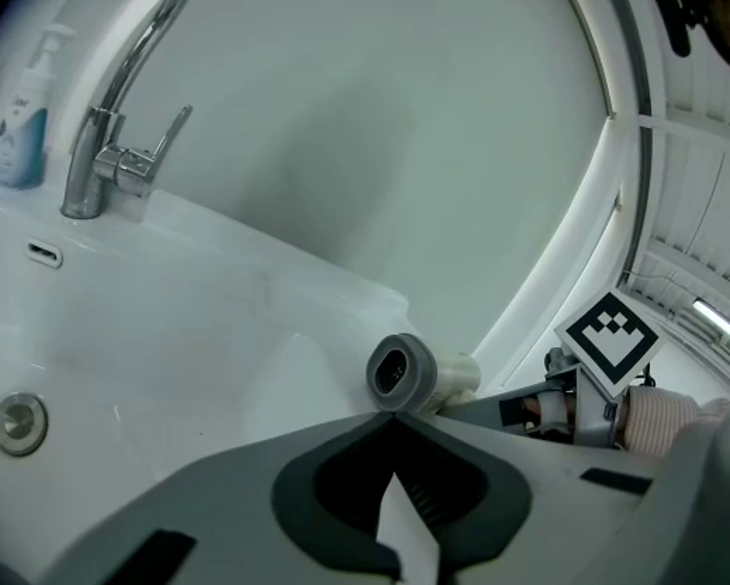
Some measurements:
If I'm looking through this camera, how far away is the point at <273, 322>? Measure in millimetres.

257

Guess how far the point at <206, 245> is from the lens. Measure in millimetres.

241

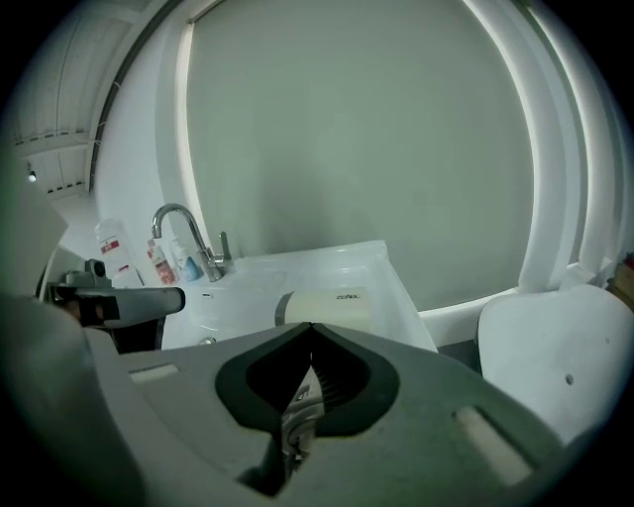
If I'm looking through this camera, how far away is the point at <439, 222>? Measure in millimetres.

402

Guess how far the point at <377, 250> is from the lens. Measure in millimetres.

350

